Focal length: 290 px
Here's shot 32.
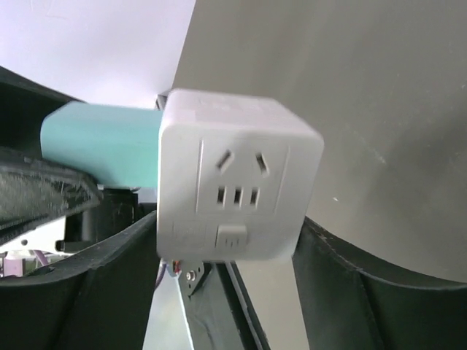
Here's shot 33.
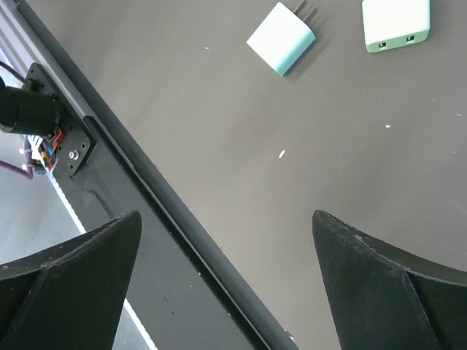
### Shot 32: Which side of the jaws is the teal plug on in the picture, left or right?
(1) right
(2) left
2

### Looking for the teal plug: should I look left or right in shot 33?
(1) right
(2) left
1

